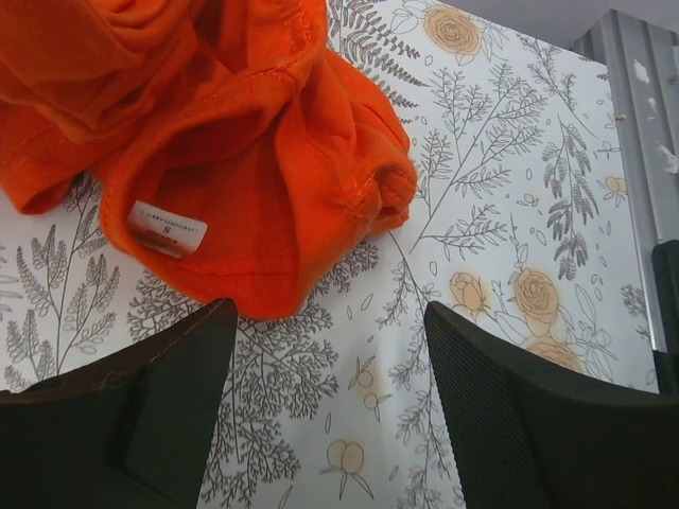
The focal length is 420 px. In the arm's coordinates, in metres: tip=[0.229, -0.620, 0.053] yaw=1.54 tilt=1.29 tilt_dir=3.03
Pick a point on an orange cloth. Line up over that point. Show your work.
Orange cloth: pixel (213, 111)
Where the gripper would land: (310, 326)
Offset right in the picture ≈ -0.047 m
Offset up in the picture ≈ 0.060 m
Picture right, in the arm's axes = (cos(yaw), sin(yaw)) = (cos(1.54), sin(1.54)) = (0.031, 1.000)
Picture up, in the arm's axes = (-sin(yaw), cos(yaw)) = (-1.000, 0.031)
Move = offset right × picture right + offset up × picture up = -0.047 × (0.031, 1.000) + 0.060 × (-1.000, 0.031) = (-0.061, -0.045) m
Goal = tip + move = (0.229, -0.620) + (-0.061, -0.045) = (0.168, -0.665) m
Length of the move = √((-0.061)² + (-0.045)²) = 0.076 m
Already lined up (within 0.02 m)? 0.076 ≥ 0.02, so no
